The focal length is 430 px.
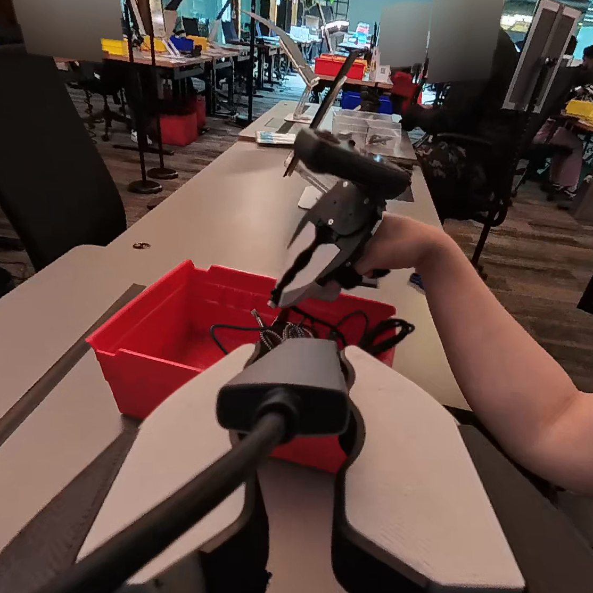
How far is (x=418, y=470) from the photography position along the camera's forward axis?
77 mm

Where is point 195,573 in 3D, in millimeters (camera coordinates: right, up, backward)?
(-15, -43, -59)

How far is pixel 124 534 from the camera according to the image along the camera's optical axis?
0.060 metres

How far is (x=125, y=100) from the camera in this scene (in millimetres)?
4758

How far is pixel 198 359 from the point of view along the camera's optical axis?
0.567 metres

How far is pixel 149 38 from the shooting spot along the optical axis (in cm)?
407.8

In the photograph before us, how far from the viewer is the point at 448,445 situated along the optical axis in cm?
8.3

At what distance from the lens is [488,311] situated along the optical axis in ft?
1.464

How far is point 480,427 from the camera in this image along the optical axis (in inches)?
18.94

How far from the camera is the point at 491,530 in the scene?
0.209 ft
